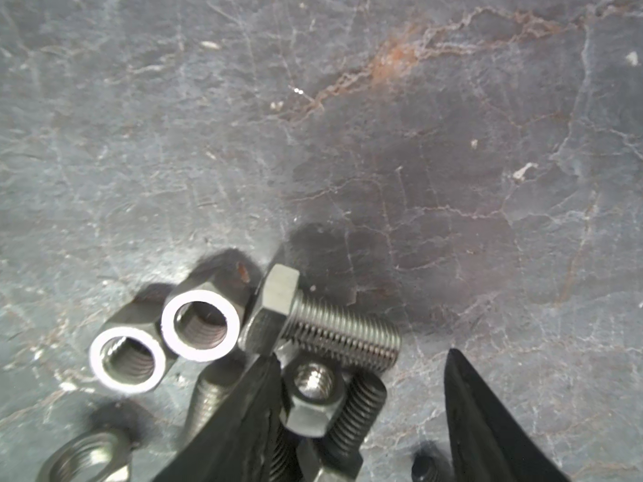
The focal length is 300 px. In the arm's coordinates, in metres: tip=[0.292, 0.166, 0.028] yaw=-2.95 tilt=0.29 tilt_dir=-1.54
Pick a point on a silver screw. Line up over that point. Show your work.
Silver screw: pixel (218, 379)
Going straight down, the gripper lands at: (358, 352)
Offset right in the picture ≈ -0.046 m
Offset up in the picture ≈ -0.006 m
Picture right, in the arm's axes = (cos(yaw), sin(yaw)) = (cos(-2.95), sin(-2.95)) = (-0.982, -0.190)
Picture up, in the arm's axes = (-sin(yaw), cos(yaw)) = (0.190, -0.982)
Move = offset right · picture right + offset up · picture up = -0.046 · (-0.982, -0.190) + (-0.006) · (0.190, -0.982) = (0.044, 0.015) m
Target = tip + move = (0.292, 0.166) + (0.044, 0.015) = (0.336, 0.181) m
Distance to move = √(0.044² + 0.015²) = 0.046 m
Lined up to begin with (within 0.02 m)? 0.046 ≥ 0.02, so no
